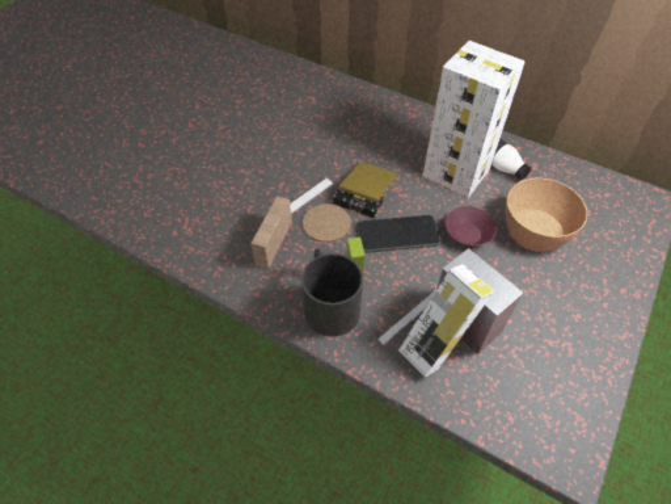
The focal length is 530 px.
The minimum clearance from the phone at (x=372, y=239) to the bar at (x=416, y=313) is 8 centimeters.
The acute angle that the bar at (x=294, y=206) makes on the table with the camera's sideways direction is 45°.
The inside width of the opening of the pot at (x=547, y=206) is 13 centimeters.
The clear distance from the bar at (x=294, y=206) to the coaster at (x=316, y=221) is 2 centimeters.
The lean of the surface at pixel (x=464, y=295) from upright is 28°.
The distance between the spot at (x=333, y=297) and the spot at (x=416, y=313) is 14 centimeters.
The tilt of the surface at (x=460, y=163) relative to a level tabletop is 90°.
